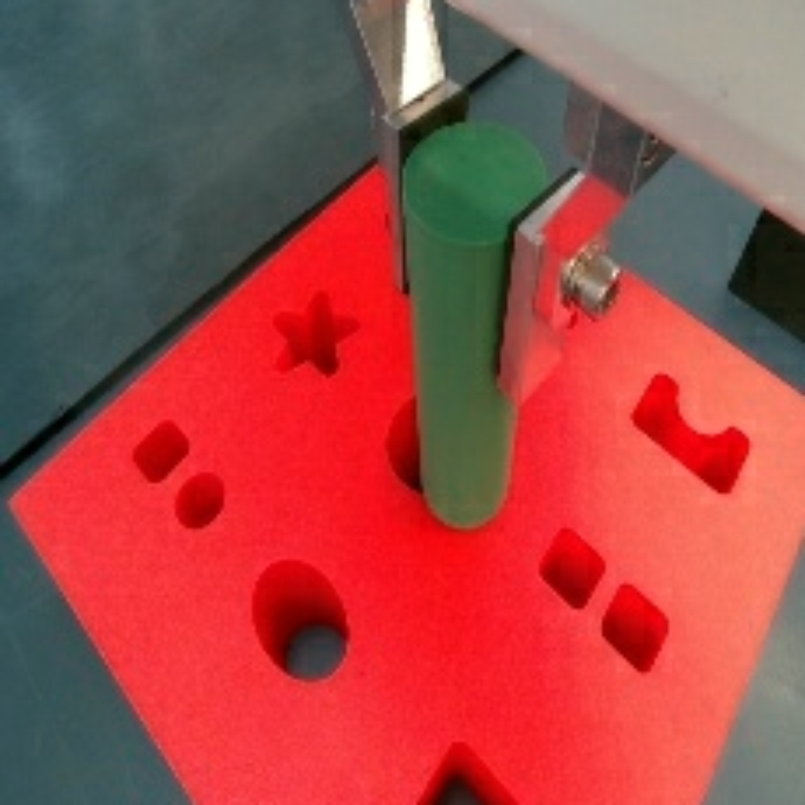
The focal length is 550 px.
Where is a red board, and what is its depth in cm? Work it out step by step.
Pixel: (582, 659)
Edge pixels: (86, 433), (741, 690)
Apparent span = √((741 - 86)² + (690 - 433)²) = 704 px
Real span ≈ 24.5 cm
Distance = focal length · real span / apparent span = 550 · 24.5 / 704 = 19.1 cm
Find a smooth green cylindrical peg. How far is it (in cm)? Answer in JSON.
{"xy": [467, 187], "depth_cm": 12.3}
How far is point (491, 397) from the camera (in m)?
0.145
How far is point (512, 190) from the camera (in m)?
0.123
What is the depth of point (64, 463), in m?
0.207
